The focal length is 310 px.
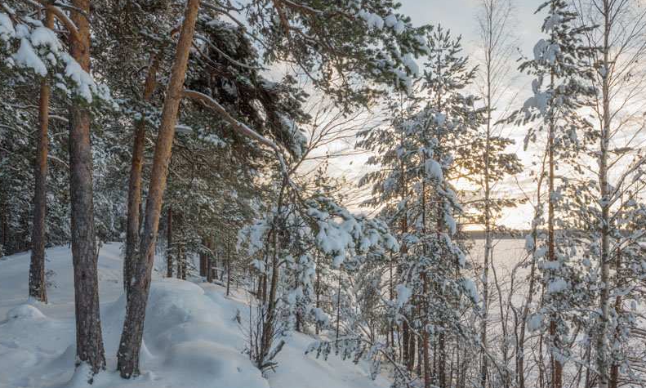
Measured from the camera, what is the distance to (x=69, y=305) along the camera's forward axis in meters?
9.08

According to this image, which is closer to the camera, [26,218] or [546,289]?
[546,289]

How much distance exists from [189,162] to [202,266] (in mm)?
13946

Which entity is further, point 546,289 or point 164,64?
point 546,289

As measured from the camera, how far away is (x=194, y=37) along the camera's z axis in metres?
5.28

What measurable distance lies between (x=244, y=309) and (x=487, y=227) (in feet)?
25.3

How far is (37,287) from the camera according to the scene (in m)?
8.68

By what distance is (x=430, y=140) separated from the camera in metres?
7.25

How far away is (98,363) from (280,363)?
2723mm

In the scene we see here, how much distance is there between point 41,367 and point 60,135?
726cm

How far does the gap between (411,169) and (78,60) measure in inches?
250

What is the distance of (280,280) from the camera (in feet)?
24.3

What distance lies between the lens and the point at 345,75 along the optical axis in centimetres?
507

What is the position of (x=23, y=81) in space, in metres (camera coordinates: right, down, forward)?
(-4.55, -1.70, 4.52)

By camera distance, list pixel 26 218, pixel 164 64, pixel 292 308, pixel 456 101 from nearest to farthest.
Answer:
pixel 292 308, pixel 164 64, pixel 456 101, pixel 26 218

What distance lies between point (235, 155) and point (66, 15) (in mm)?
3266

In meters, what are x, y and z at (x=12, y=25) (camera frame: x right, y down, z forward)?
(-3.25, -1.75, 3.12)

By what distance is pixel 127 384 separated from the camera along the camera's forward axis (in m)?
3.73

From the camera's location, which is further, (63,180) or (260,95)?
(63,180)

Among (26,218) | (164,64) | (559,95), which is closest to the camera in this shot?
(164,64)

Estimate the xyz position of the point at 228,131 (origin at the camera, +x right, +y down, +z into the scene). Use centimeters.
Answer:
(-177, -115, 571)

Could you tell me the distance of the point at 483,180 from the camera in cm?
1062

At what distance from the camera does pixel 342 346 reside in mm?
6384
